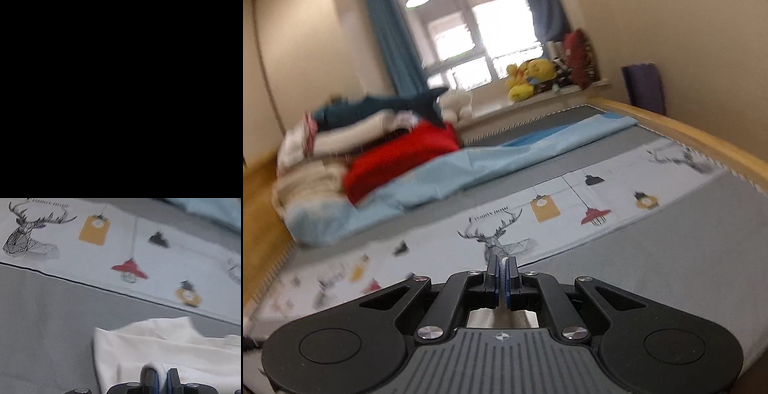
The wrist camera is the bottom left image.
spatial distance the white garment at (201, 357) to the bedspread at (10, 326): 32.5 cm.
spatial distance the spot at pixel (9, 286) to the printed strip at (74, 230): 21.9 cm.
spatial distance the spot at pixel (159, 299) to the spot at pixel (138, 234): 21.5 cm.
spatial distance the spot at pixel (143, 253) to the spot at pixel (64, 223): 20.6 cm.
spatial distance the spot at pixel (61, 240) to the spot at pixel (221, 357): 40.6 cm.
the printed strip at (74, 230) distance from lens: 54.1 cm.
